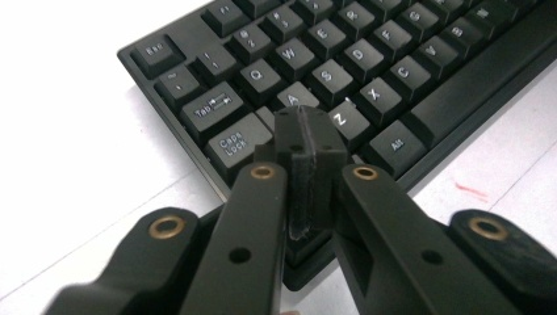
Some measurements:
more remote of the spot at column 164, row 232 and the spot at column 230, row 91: the spot at column 230, row 91
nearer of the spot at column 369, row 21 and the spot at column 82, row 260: the spot at column 82, row 260
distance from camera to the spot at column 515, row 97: 14 cm
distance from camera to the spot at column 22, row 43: 15 cm
